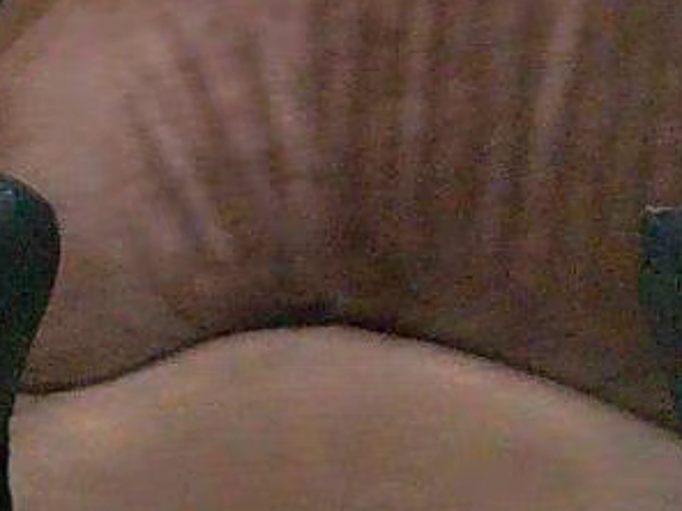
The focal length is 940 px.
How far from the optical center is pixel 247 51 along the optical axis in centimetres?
69.2

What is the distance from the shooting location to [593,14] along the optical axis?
2.011ft

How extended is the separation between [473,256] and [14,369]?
2.017ft

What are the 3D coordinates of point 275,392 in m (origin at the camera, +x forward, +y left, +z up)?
(0.694, 0.049, -0.099)

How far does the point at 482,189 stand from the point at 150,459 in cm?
29.3

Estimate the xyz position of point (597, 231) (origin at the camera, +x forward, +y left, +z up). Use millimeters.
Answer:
(634, -169, 17)

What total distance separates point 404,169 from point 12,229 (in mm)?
609

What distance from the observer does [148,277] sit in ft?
2.362

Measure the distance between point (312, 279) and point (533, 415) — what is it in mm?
200

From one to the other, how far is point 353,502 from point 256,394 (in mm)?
131

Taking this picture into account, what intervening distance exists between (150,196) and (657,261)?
62.6 centimetres

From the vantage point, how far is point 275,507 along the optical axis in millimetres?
594

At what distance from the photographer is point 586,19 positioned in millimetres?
616

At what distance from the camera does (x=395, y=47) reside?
67.2 cm

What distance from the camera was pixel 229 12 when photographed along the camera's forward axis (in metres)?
0.688

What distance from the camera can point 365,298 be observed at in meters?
0.751

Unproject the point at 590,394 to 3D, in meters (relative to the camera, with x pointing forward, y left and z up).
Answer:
(0.685, -0.174, -0.097)

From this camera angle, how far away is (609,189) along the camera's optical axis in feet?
2.038
